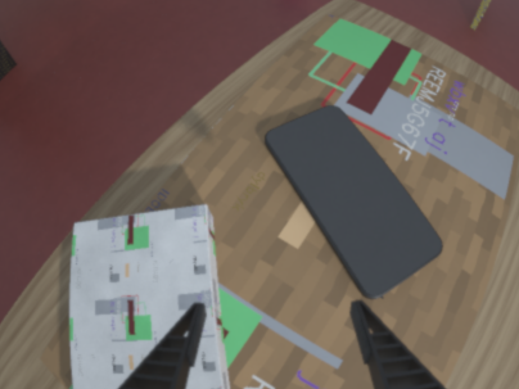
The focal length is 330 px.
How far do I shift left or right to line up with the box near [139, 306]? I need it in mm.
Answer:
Left 88 mm.
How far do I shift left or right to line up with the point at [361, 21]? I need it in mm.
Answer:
Right 104 mm.
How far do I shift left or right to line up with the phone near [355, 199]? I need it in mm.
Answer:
Right 58 mm.
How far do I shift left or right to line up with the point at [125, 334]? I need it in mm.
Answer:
Left 97 mm.
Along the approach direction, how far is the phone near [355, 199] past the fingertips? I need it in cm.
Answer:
10.8 cm.
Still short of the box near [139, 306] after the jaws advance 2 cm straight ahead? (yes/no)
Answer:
Yes.
